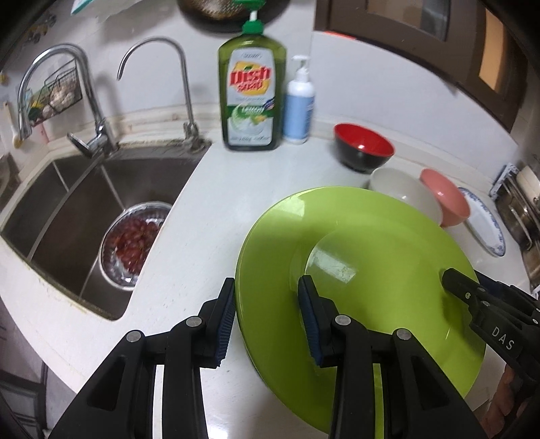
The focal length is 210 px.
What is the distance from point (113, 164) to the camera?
390 millimetres

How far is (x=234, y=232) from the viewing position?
24.4cm

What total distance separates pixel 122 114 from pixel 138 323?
21.12 inches

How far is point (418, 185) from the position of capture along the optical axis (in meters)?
0.26

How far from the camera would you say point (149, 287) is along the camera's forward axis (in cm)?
19.2

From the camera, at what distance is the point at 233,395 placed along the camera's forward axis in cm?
13.5

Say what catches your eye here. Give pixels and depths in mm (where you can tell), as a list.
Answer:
- pump bottle (299, 104): 310 mm
- sink (68, 209)
- large green plate (371, 270): 138 mm
- dish soap bottle (251, 91): 261 mm

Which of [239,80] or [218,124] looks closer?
[239,80]

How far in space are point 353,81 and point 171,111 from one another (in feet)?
1.34

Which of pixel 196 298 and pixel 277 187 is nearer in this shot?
pixel 196 298

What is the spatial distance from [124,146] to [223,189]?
14.11 inches

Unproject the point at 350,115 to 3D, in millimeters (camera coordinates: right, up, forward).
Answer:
(176, 243, 369)

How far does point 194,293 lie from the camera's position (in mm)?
193

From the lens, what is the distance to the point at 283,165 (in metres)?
0.34

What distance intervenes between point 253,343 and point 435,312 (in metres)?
0.14

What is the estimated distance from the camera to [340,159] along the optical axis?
0.36 meters

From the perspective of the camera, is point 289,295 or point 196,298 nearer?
point 289,295

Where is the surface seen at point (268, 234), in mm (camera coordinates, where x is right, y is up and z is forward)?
(0, -3, 127)
